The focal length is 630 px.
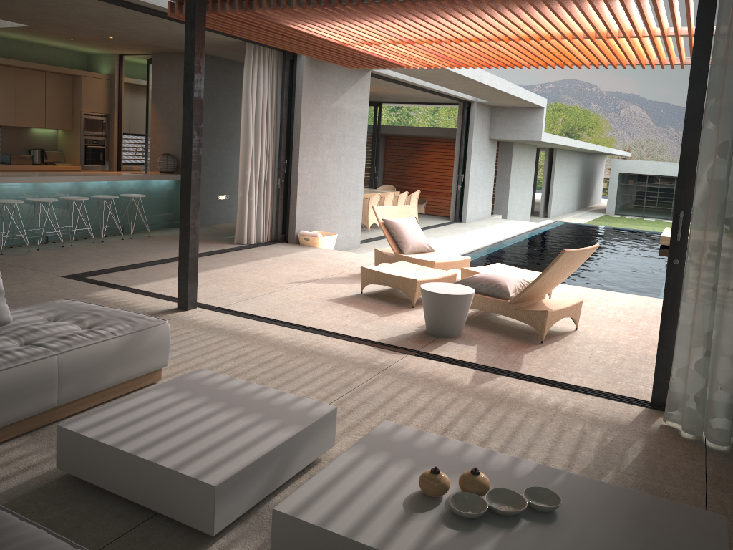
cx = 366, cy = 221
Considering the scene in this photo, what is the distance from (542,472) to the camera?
8.59 ft

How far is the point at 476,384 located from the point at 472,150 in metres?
13.2

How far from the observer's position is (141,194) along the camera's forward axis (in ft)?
33.0

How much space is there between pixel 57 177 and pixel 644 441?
7.80 m

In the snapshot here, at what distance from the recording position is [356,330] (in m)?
5.42

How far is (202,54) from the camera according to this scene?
546cm

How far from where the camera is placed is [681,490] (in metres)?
3.03

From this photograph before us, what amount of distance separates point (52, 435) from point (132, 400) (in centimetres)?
51

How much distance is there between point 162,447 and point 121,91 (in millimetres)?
10250

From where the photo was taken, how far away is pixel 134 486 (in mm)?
2563

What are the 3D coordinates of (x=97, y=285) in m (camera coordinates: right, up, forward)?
(-2.70, -0.64, 6.36)

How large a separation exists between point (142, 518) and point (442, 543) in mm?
1242

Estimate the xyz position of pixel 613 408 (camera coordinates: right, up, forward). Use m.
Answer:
(1.56, -1.18, 4.00)

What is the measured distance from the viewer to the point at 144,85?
1239 cm

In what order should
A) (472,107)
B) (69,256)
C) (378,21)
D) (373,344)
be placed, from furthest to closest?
(472,107)
(69,256)
(378,21)
(373,344)

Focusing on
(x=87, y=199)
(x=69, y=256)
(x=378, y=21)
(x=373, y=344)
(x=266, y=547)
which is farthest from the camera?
(x=87, y=199)

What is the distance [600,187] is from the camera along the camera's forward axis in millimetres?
40091

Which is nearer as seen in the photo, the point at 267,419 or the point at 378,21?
the point at 267,419

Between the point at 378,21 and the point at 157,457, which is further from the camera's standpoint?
the point at 378,21

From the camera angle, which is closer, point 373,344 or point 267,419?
point 267,419

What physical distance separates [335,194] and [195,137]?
17.9 feet

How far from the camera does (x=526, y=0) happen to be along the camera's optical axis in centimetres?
495

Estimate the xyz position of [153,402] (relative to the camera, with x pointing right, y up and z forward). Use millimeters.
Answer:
(-1030, -875, 3061)
